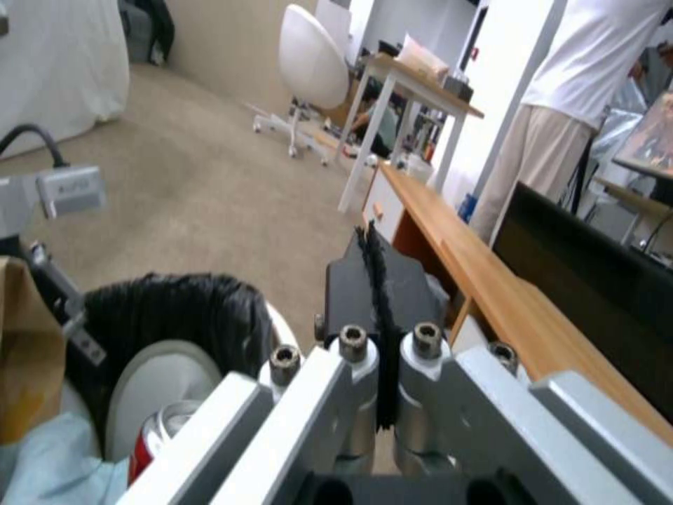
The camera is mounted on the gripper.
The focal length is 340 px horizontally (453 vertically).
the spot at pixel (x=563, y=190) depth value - 5.1ft.
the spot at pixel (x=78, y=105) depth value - 4.6ft.
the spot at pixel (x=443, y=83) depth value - 6.8ft.
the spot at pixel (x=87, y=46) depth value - 4.6ft.
